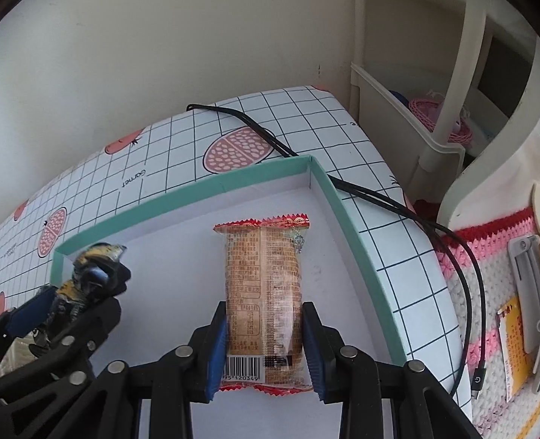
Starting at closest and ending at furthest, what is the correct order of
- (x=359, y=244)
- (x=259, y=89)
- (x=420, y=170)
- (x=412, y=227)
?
(x=359, y=244) → (x=412, y=227) → (x=420, y=170) → (x=259, y=89)

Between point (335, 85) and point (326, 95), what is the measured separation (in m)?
0.086

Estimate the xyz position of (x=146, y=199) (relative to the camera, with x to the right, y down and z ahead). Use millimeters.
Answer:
(-108, -20, 184)

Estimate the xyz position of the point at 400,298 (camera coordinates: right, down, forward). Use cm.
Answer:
(8.7, 4.9, 12.8)

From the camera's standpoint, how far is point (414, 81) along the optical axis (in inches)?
10.93

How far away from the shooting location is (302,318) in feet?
0.342

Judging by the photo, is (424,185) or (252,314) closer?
(252,314)

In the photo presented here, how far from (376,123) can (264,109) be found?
0.169 m

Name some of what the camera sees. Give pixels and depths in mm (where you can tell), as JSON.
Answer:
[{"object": "teal wall", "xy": [357, 238], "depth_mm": 129}, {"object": "black cable", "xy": [372, 197]}, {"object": "clear cracker packet", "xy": [263, 283]}]

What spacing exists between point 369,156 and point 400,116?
94 millimetres

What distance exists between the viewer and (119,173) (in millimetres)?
211

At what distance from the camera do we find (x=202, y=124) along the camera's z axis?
233 millimetres

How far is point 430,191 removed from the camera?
24.4 cm

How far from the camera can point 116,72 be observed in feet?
0.719

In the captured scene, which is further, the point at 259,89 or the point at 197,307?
the point at 259,89

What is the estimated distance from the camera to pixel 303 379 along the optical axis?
0.095 meters

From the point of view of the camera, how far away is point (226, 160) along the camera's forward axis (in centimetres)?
19.8

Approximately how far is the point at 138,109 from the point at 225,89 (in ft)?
0.435
